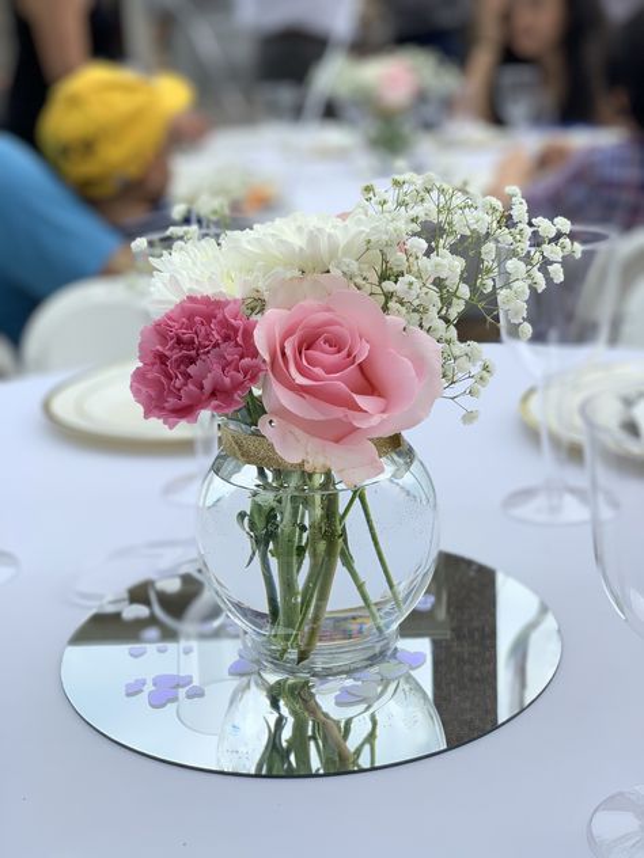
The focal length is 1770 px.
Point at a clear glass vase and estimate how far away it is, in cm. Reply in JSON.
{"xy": [317, 554], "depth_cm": 86.7}
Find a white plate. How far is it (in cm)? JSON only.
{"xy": [109, 410], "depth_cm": 140.2}
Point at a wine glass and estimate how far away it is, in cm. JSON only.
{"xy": [555, 364], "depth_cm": 116.4}
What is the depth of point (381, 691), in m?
0.91
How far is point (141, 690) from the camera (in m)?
0.93
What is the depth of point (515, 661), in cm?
93.9
